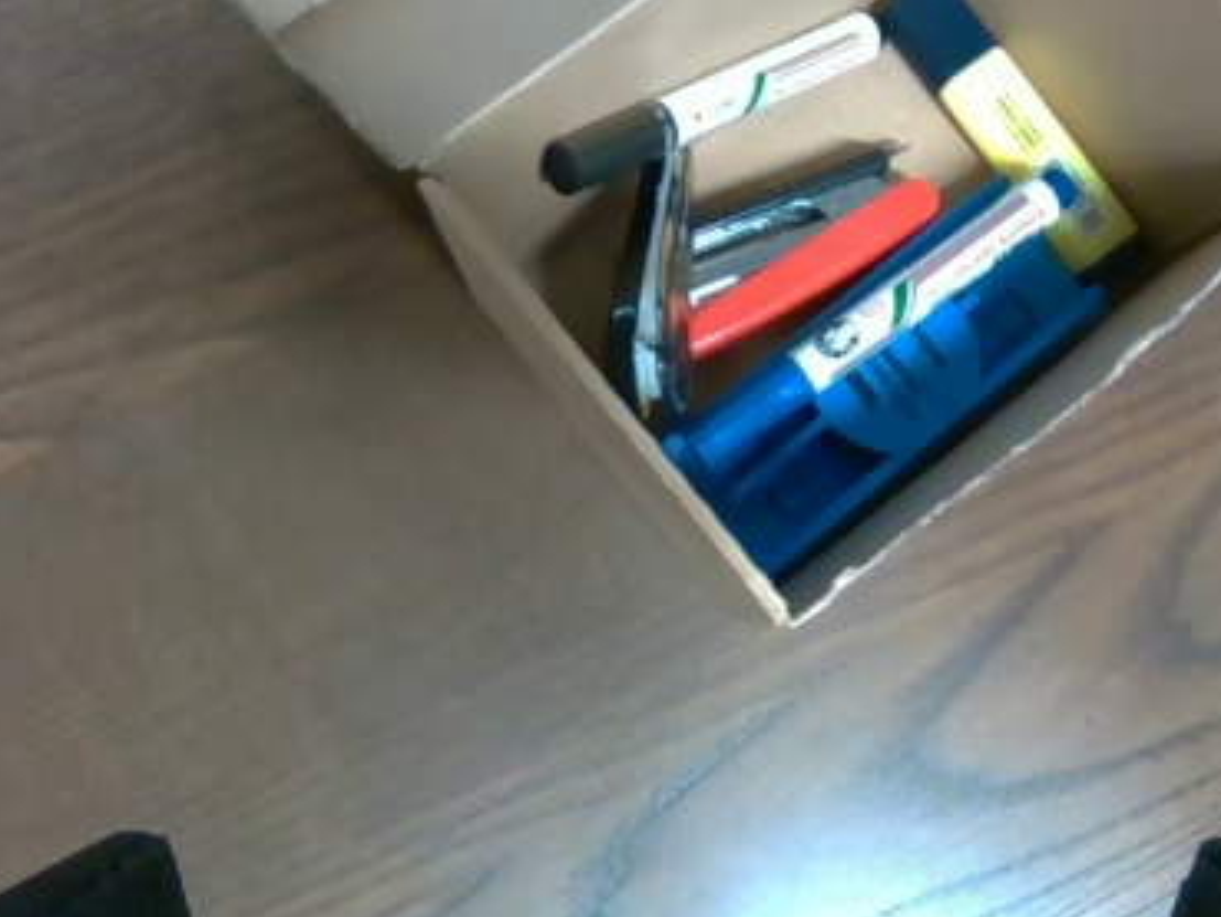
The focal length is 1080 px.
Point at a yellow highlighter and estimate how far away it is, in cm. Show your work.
Location: (951, 51)
Edges: (978, 151), (1043, 100)
Size in the image = √((1043 - 978)² + (151 - 100)²) = 83 px
Actual size ≈ 2.6 cm
Distance = focal length · actual size / size in the image = 1080 · 2.6 / 83 = 33.8 cm
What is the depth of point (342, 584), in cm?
33.9
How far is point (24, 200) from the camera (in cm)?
34.6
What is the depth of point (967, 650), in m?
0.345
